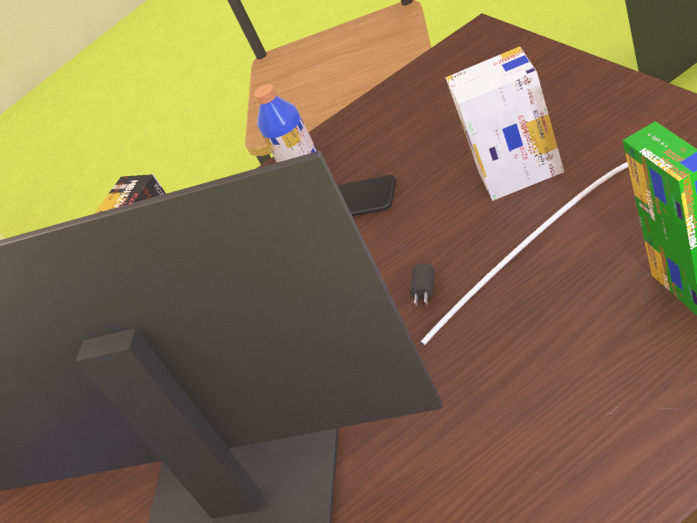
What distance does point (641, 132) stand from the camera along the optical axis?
893 mm

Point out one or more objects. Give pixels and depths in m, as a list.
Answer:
- bottle (281, 125): 1.327 m
- charger (422, 282): 1.111 m
- box (506, 123): 1.135 m

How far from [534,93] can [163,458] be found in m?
0.61

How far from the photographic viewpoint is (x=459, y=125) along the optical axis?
135.5 cm

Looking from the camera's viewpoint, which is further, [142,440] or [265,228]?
[142,440]

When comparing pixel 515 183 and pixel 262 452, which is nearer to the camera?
pixel 262 452

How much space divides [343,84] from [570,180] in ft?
3.07

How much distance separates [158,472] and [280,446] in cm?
16.3

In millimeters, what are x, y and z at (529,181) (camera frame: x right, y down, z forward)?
(235, -104, 1197)

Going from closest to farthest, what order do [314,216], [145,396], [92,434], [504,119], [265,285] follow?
[314,216] < [265,285] < [145,396] < [92,434] < [504,119]

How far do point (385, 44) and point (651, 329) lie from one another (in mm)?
1274

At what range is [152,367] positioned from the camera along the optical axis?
2.739 feet

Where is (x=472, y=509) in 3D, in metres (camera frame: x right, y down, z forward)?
(0.120, 0.240, 0.892)

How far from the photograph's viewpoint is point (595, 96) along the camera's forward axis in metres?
1.29

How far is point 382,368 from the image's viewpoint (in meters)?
0.84

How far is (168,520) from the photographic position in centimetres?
100.8

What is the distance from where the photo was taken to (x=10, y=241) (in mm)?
761

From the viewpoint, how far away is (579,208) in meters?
1.14
